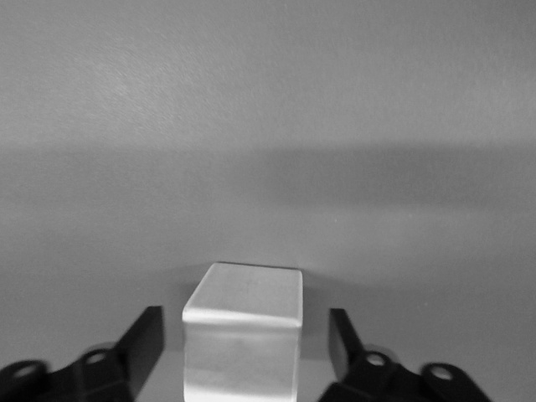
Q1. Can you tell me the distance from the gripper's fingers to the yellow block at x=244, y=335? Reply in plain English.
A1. The gap from the gripper tips to the yellow block at x=244, y=335 is around 3.7 cm.

